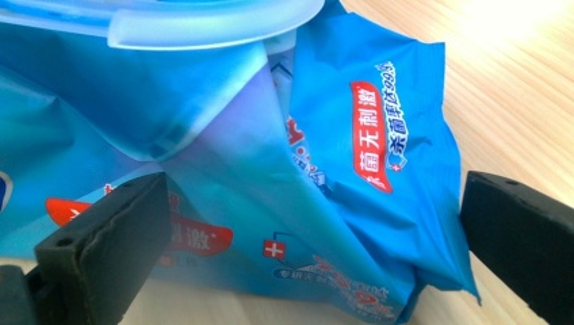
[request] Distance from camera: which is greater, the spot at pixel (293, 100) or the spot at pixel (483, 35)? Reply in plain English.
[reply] It would be the spot at pixel (483, 35).
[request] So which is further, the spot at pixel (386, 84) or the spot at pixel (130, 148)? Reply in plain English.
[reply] It would be the spot at pixel (386, 84).
